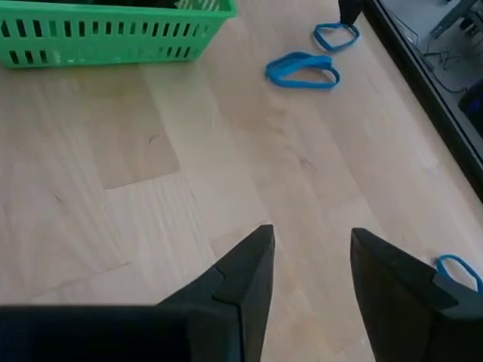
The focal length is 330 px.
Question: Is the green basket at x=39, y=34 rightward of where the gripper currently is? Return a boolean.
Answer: False

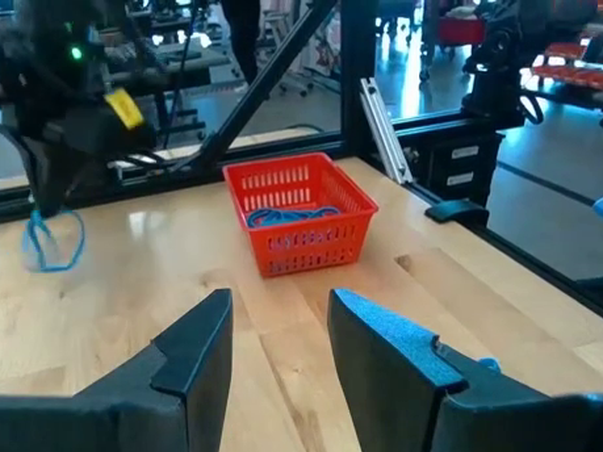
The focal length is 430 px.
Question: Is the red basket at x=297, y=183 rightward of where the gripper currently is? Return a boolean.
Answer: True

